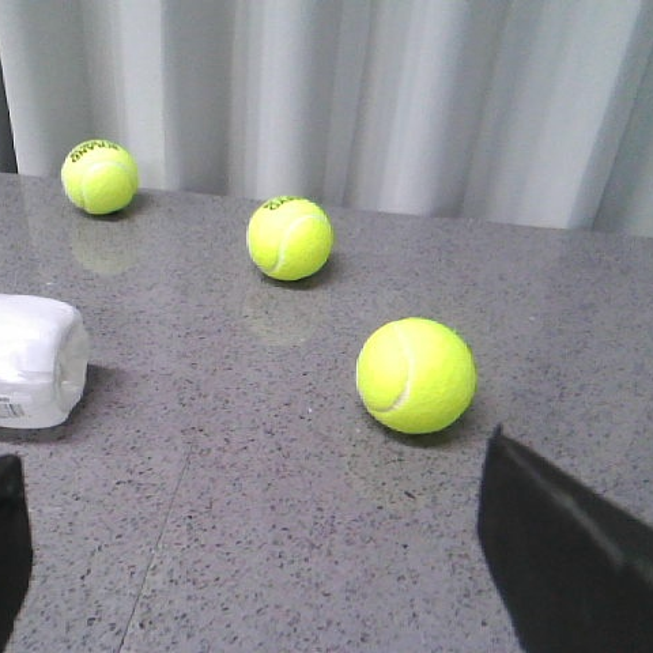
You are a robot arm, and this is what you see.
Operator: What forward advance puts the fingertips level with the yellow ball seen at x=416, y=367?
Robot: Roughly 0.237 m
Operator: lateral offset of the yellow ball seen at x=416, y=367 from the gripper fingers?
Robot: Right 0.091 m
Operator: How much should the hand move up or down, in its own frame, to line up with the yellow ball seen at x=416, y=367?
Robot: Down 0.088 m
